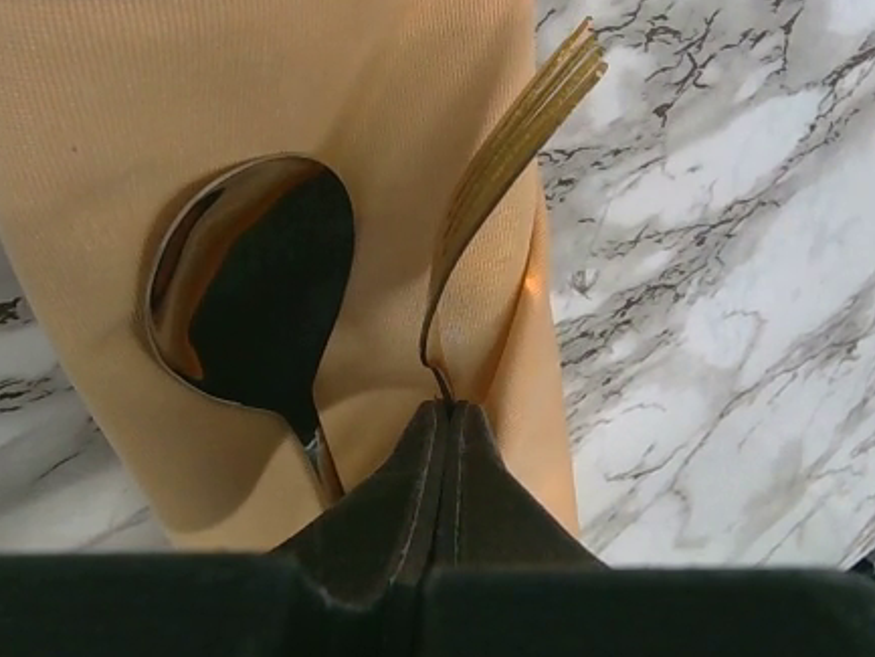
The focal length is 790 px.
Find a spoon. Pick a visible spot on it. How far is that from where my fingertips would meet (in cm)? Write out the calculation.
Where the fingertips would meet: pixel (452, 421), depth ≈ 14.9 cm
Spoon: pixel (249, 275), depth ≈ 11.7 cm
Ahead = object depth − fingertip depth = 11.7 − 14.9 = -3.2 cm
Right of the fingertips ≈ -2.9 cm
Down from the fingertips ≈ -2.5 cm
Distance = √(ahead² + right² + down²) = √((-3.2)² + (-2.9)² + (-2.5)²) = 5.0 cm
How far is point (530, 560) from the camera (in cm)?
7.7
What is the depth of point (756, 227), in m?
0.221
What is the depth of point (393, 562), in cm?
7.6
